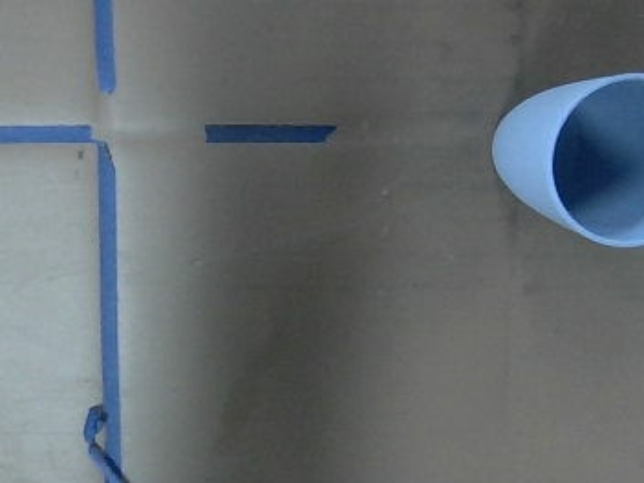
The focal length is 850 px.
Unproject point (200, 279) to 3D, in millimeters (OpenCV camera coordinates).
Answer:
(-70, 22, 483)

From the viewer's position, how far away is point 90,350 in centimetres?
48.2

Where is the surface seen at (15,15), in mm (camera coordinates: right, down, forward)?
(-166, -123, 442)

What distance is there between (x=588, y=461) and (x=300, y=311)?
0.653ft

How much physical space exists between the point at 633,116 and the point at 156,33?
0.25 m

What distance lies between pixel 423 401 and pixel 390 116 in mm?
170

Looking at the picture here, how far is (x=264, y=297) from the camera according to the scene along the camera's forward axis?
0.49 metres

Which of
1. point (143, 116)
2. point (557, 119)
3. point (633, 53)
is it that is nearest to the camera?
point (557, 119)

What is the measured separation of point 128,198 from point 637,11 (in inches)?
11.97

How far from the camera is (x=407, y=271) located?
1.639 feet

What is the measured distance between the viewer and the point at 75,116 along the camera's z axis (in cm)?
45.6

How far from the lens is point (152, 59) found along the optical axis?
1.499ft

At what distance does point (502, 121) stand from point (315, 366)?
0.18 m

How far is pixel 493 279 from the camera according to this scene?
508mm

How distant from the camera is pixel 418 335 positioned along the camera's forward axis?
0.51 m

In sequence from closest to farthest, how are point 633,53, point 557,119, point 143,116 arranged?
point 557,119
point 143,116
point 633,53

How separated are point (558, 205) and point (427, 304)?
0.13m

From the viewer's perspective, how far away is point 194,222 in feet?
1.56

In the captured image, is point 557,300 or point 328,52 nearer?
point 328,52

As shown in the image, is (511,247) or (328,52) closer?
(328,52)

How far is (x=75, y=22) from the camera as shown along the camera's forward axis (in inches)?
17.61

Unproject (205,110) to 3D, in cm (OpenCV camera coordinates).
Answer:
(-6.5, -7.3, 46.6)

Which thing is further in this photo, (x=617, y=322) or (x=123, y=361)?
(x=617, y=322)
